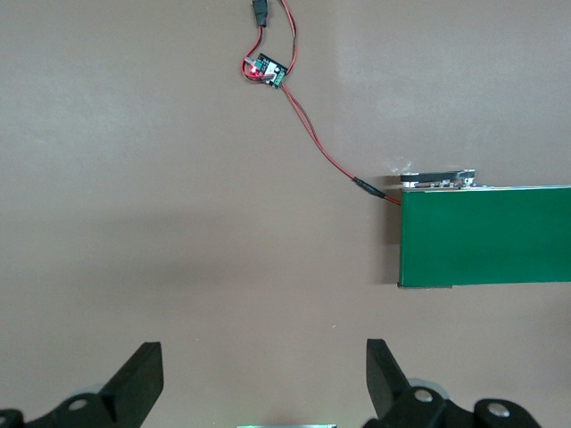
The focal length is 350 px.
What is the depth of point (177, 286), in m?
0.612
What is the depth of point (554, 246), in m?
0.516
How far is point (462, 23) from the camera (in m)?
0.523
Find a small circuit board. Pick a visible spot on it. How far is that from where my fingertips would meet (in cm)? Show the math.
Where the fingertips would meet: at (266, 348), depth ≈ 16.4 cm
Small circuit board: at (264, 64), depth ≈ 52.8 cm
Forward = object depth - fingertip depth = 52.8 - 16.4 = 36.4 cm
Right of the fingertips ≈ -2.6 cm
Down from the fingertips ≈ -29.7 cm
Straight-line distance = √(forward² + right² + down²) = √(36.4² + (-2.6)² + (-29.7)²) = 47.1 cm
